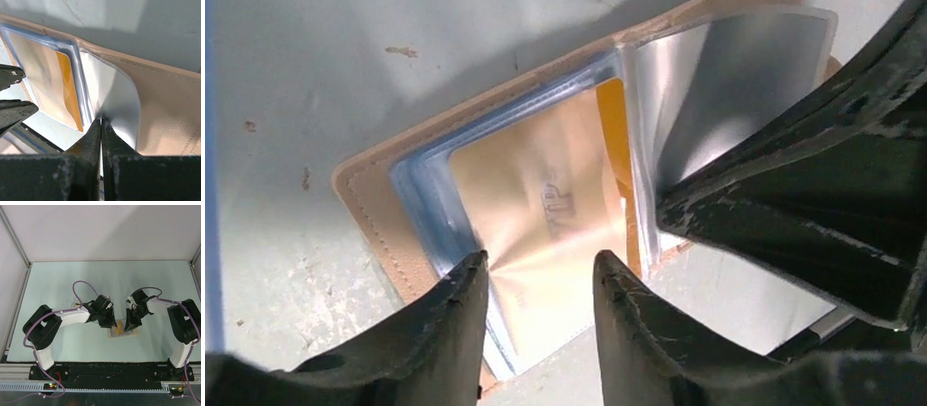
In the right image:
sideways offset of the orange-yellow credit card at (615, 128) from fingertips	right by 0.9in
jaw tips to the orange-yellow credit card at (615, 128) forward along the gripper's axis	1.4in
